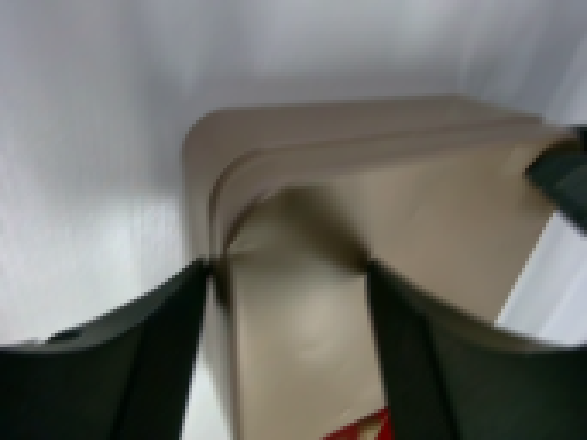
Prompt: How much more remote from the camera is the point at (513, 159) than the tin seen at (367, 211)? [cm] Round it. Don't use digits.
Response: Two centimetres.

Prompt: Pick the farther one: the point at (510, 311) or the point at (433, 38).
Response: The point at (510, 311).

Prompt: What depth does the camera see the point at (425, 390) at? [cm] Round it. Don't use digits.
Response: Eight centimetres.

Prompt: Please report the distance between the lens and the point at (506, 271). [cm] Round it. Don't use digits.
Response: Twenty centimetres.

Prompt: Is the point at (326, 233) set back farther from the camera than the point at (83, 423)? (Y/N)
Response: Y.

